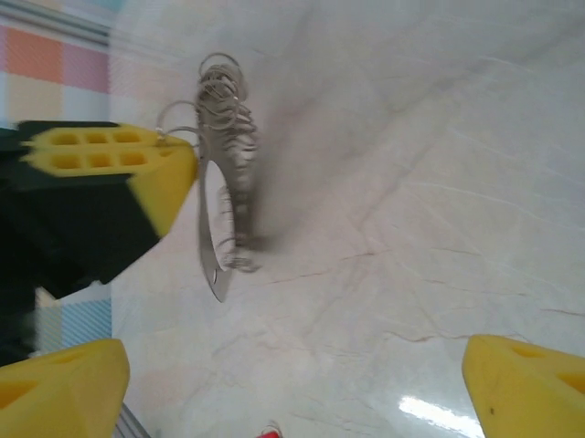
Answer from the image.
Query: What is the distance between the camera and the surface at (x=324, y=76)?
Options: 24.3 cm | 49.9 cm
Result: 24.3 cm
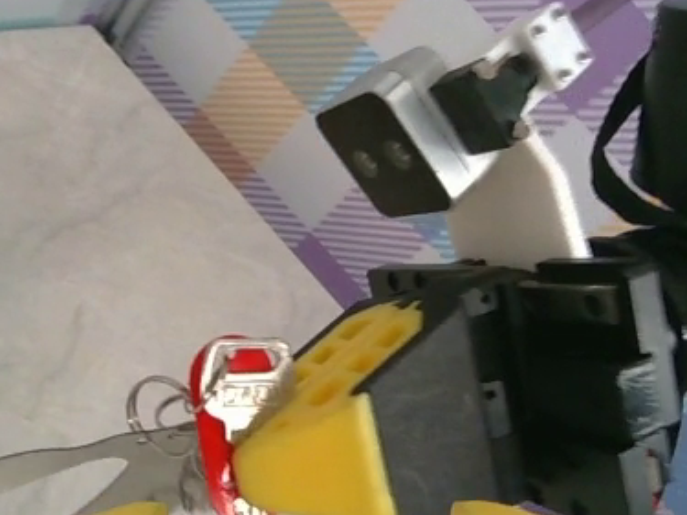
Query: What is the distance between the camera and the surface at (x=43, y=140)?
Options: 77.9 cm | 54.1 cm | 112.3 cm
Result: 54.1 cm
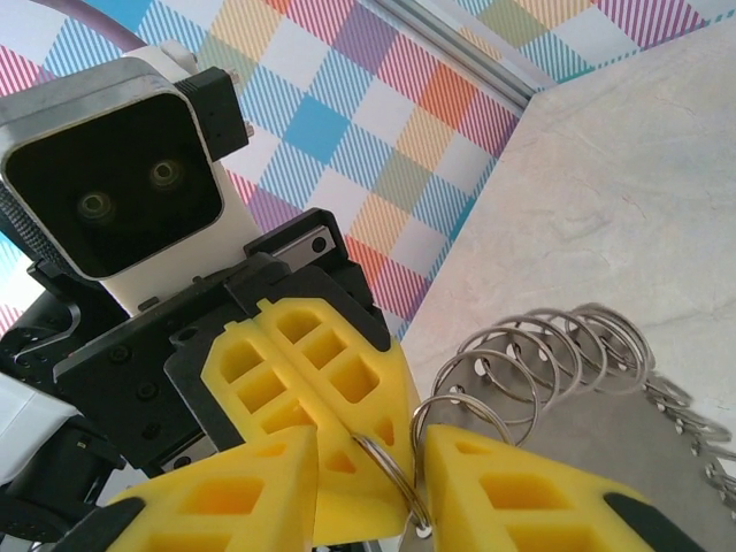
Query: What is the distance between the camera and the surface at (x=361, y=260)?
Options: 29.8 cm | 81.6 cm | 49.3 cm
Result: 81.6 cm
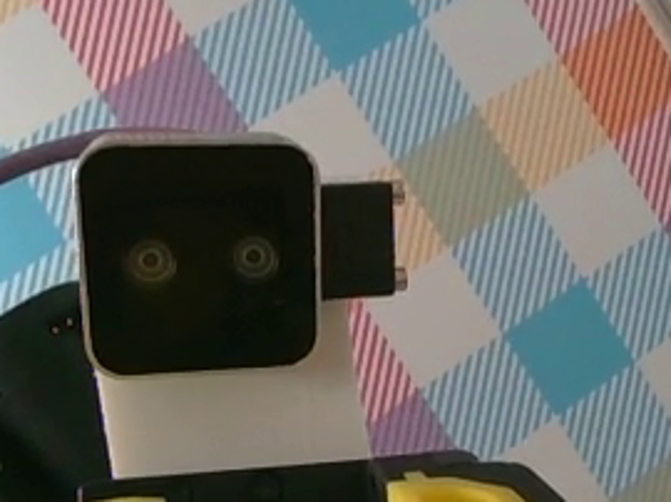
Query: What is the distance between the camera and the surface at (x=321, y=480)?
Options: 17.5 cm | 8.7 cm
Result: 17.5 cm
